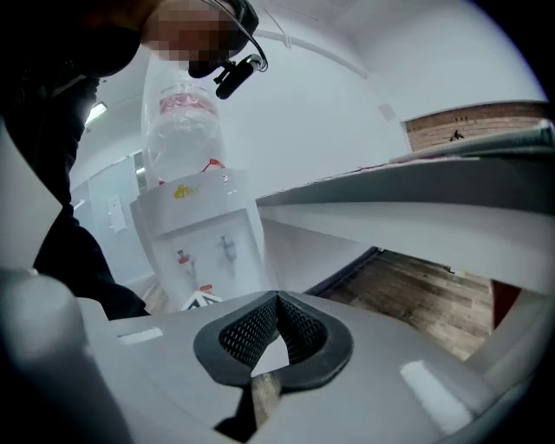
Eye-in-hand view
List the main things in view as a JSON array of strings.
["water dispenser", "large clear water bottle", "person in dark clothes", "head-mounted device", "white wall", "table edge", "wood-look floor", "black gripper fingers"]
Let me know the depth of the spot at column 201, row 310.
2.7 in.
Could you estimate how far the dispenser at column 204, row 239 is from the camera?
11.0 in.
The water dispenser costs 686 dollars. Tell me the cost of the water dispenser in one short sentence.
The water dispenser costs 686 dollars.
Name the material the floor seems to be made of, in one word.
Wood
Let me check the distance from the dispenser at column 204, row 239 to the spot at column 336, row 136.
38.8 in.
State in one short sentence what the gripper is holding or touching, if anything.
The gripper doesn't appear to be holding anything.
